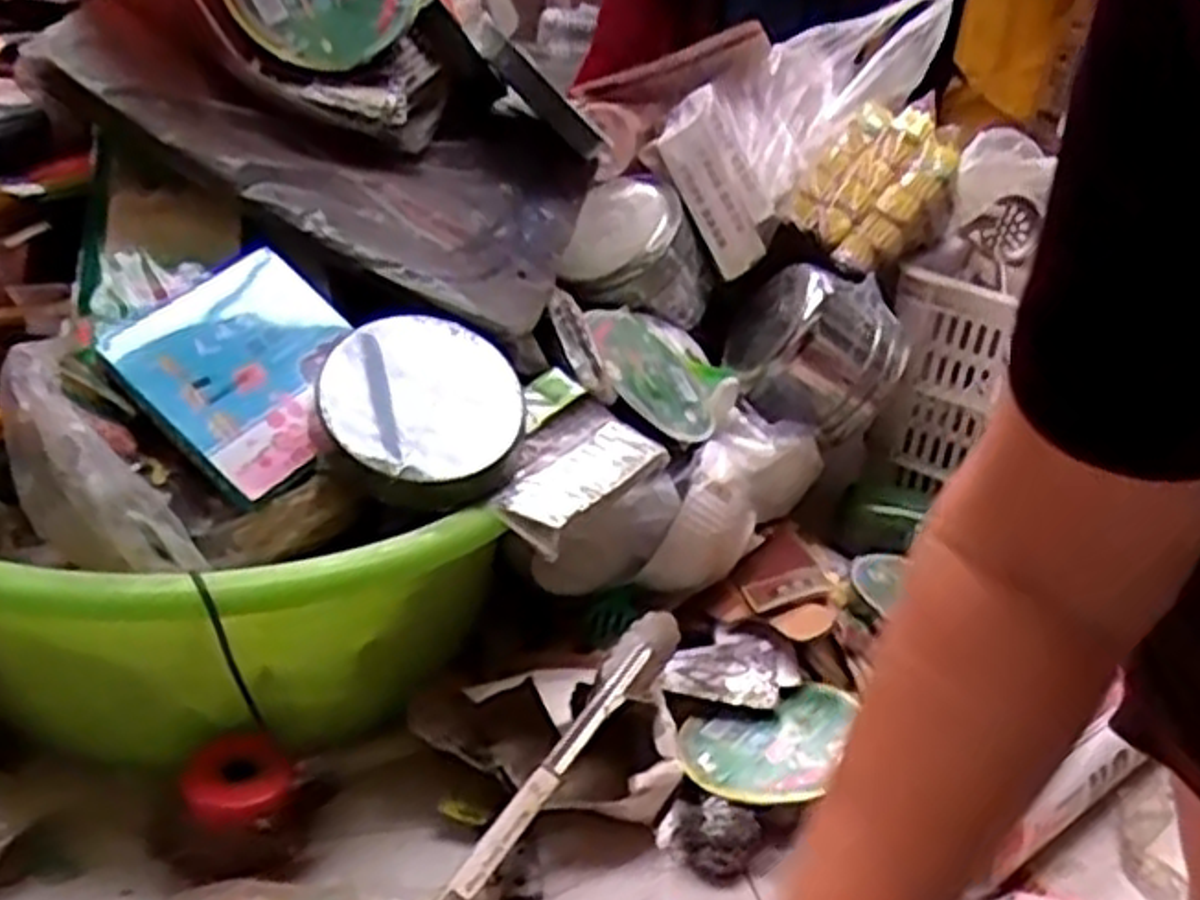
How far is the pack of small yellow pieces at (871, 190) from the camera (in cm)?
99.5
